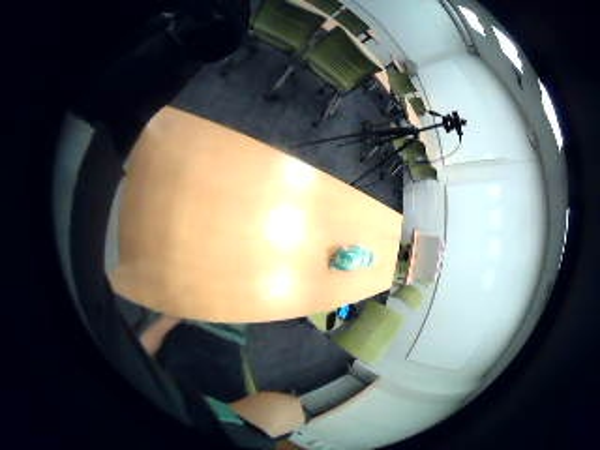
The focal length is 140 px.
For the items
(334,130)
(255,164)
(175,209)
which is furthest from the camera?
(334,130)

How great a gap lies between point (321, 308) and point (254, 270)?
288 mm

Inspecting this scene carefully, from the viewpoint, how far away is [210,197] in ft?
0.858

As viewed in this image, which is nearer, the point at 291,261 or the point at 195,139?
the point at 195,139

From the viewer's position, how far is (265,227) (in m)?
0.333

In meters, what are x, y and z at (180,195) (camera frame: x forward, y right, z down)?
(0.225, -0.250, -0.042)

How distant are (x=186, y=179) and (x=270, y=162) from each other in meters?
0.200

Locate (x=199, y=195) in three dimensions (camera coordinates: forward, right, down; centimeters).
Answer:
(24.8, -21.6, -4.3)

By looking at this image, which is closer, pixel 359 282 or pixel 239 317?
pixel 239 317

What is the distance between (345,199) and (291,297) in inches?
14.41

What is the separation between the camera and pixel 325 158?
1469mm

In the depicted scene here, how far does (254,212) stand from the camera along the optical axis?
31.7 centimetres

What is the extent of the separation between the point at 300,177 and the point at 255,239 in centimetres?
20.5

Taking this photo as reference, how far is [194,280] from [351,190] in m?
0.548

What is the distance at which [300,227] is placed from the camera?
38.9 cm

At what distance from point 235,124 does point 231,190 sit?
3.436 ft

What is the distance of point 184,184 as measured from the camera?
0.228m

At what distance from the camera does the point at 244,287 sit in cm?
29.9

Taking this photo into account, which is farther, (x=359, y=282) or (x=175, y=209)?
(x=359, y=282)

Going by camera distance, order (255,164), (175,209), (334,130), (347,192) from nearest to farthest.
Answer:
(175,209), (255,164), (347,192), (334,130)

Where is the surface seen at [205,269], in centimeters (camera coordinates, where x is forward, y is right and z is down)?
(25.2, -21.2, 11.2)

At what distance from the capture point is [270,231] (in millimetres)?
341

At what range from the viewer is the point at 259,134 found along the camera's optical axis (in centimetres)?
106.8
